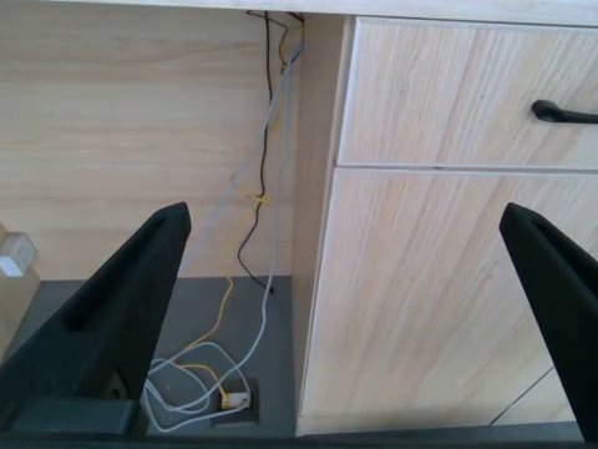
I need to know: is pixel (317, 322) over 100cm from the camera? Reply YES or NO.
NO.
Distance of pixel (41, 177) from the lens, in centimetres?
Depth: 100.6cm.
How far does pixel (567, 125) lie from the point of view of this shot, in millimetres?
The camera is 353mm from pixel (567, 125).
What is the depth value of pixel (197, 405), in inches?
Estimated at 40.6in.
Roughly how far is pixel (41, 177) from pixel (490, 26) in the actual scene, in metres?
Estimated: 1.020m.
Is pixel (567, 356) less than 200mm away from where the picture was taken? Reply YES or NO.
YES.
